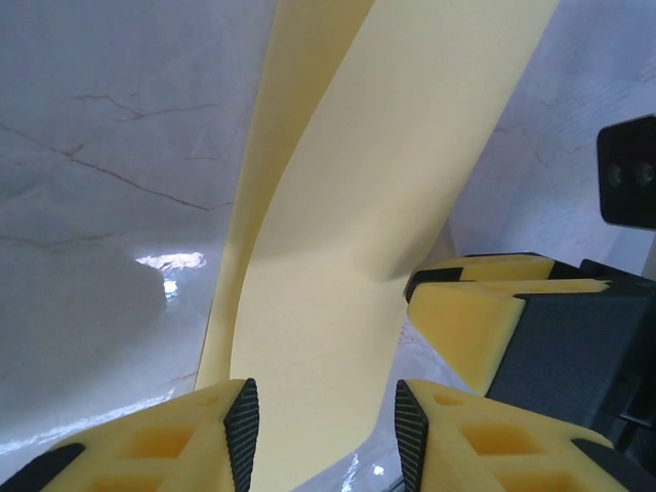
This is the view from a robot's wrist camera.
### Which way should you move, and how far in each direction, so you point directly at the yellow sheet at 400,127?
2.3 cm to the right and 5.1 cm up in the gripper frame.

### how much further does the gripper need to advance to be level with the yellow sheet at 400,127
The yellow sheet at 400,127 is 6.0 cm ahead.

